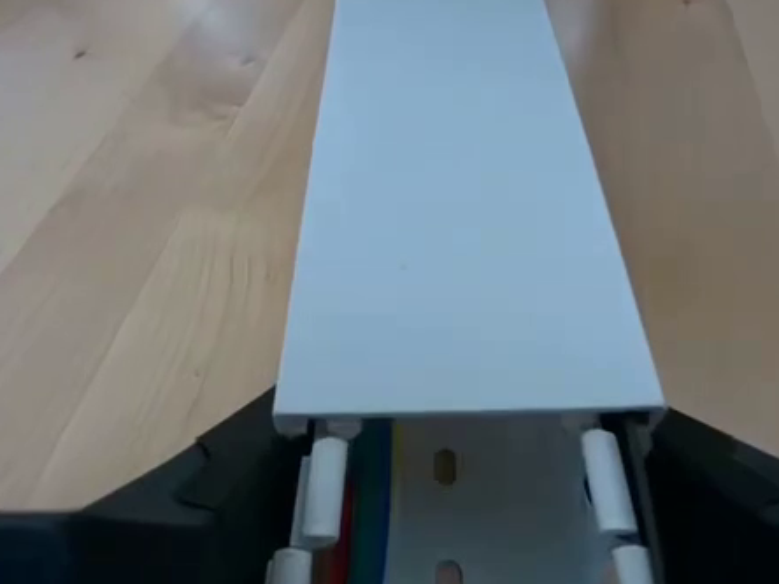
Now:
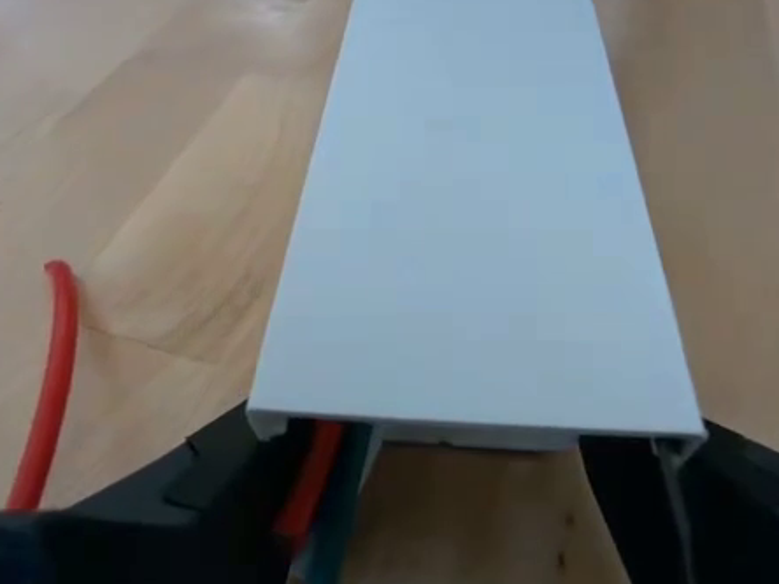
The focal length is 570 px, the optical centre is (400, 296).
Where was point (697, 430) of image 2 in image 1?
on the gripper
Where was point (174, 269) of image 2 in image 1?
hidden
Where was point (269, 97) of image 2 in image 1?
[213, 232]
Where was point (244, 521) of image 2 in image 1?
on the gripper
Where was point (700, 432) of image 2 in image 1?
on the gripper
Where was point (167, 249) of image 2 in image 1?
[115, 462]
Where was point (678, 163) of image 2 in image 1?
[677, 257]
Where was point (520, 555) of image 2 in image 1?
out of view
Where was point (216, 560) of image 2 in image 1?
on the gripper
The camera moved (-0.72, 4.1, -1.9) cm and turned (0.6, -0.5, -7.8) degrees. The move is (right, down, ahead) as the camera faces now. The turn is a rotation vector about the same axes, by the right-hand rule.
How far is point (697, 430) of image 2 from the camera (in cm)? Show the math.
In image 1: it moves with the camera, so can't triangulate
Depth by eye ≈ 6.6 cm
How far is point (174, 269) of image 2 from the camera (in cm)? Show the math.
In image 1: hidden, so can't triangulate
Depth by eye ≈ 14.0 cm
